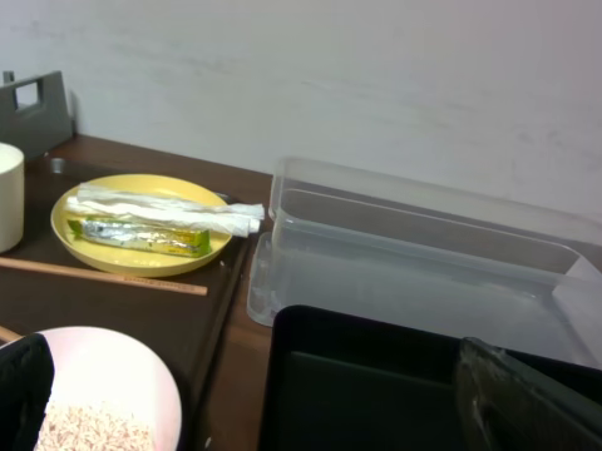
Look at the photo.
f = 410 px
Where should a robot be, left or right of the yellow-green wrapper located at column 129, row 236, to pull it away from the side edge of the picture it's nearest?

right

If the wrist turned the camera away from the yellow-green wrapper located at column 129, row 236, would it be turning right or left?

right

